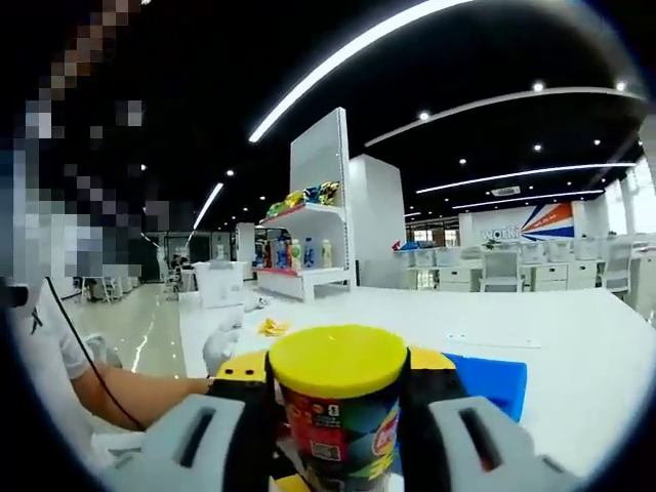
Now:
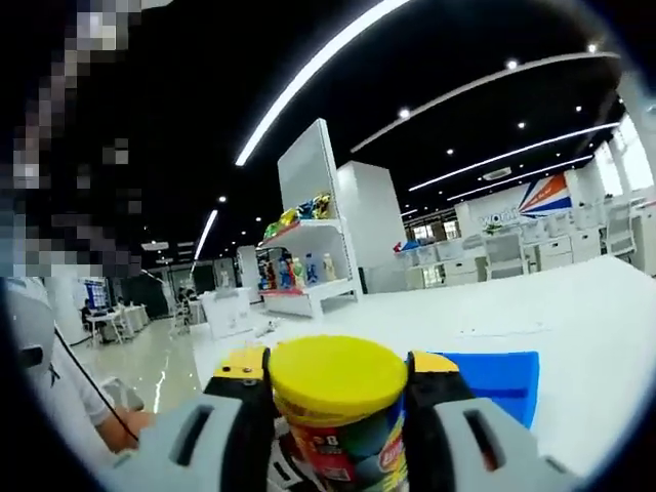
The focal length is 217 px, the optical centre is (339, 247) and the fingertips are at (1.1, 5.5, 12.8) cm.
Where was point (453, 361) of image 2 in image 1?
[450, 358]
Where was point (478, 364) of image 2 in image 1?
[467, 367]
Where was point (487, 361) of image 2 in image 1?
[476, 365]
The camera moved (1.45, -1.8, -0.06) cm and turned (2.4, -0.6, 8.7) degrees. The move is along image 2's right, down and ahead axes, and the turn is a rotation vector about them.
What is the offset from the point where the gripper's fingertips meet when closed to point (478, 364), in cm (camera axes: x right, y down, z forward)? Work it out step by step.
Match in image 1: (467, 367)
Lens distortion: significant, but it mostly cancels in the depth
Without the rotation = (467, 367) rotated by (-2.4, 0.6, -8.7) degrees = (491, 358)
Disparity in x = 491 − 478 = 13 px
Pixels from centre = 491 − 339 = 152 px
Depth = (focal length × move right − pixels from centre × move ahead) ÷ disparity = (217 × 1.45 − 152 × (-0.06)) ÷ 13 = (314.65 − (-9.12)) ÷ 13 = 323.77 ÷ 13 = 24.9 cm
Right of the camera ≈ 21.7 cm
Down from the camera ≈ 18.3 cm
Offset = (right, down, depth) − fingertips = (21.7, 18.3, 24.9) − (1.1, 5.5, 12.8) = (20.6, 12.8, 12.1) cm
Between the fingers? no
